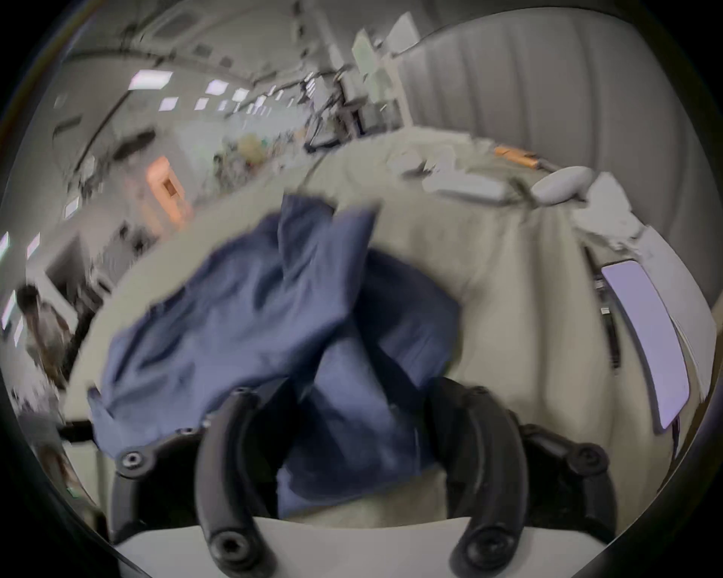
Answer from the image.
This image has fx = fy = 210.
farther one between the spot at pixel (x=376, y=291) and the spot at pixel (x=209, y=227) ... The spot at pixel (x=209, y=227).
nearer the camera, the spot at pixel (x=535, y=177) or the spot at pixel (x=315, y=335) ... The spot at pixel (x=315, y=335).
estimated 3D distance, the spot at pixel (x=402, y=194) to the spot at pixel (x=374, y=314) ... 200 millimetres.
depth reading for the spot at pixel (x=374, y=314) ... 130 millimetres.
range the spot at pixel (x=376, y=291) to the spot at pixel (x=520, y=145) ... 480 millimetres.
